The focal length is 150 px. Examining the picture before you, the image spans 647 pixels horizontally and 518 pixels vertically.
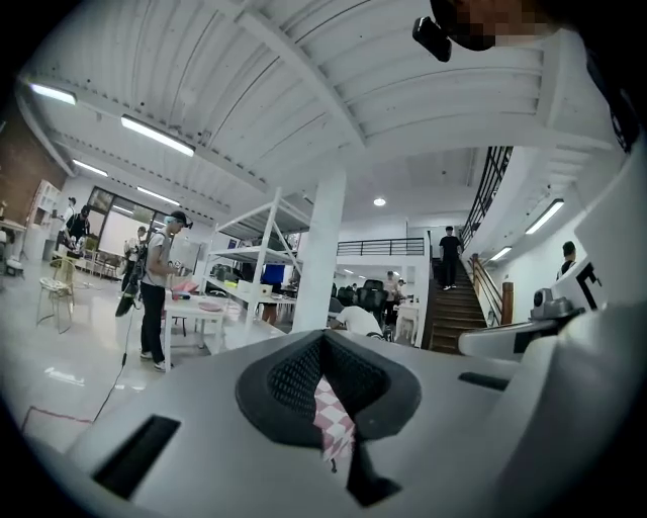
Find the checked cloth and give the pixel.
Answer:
(331,415)

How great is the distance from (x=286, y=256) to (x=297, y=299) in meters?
0.422

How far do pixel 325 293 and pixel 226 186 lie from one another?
3080 millimetres

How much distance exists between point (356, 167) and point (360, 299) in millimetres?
1894

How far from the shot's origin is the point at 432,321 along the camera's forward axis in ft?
6.991

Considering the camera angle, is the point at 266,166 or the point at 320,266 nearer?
the point at 320,266

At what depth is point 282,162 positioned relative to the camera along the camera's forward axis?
206.2 cm

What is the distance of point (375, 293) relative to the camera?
2.246 meters

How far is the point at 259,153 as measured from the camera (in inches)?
74.15

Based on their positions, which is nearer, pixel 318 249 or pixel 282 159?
pixel 318 249

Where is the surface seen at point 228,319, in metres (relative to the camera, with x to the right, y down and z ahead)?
(-1.080, 0.744, 1.574)

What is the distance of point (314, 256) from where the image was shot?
55.52 inches

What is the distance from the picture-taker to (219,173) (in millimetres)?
2372

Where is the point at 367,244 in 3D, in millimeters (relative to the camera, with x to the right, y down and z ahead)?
(2219, -572, 6985)

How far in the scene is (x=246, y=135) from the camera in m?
1.557

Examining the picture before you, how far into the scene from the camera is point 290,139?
64.11 inches

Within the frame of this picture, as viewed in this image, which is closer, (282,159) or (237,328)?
(237,328)

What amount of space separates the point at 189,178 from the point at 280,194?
2971 mm
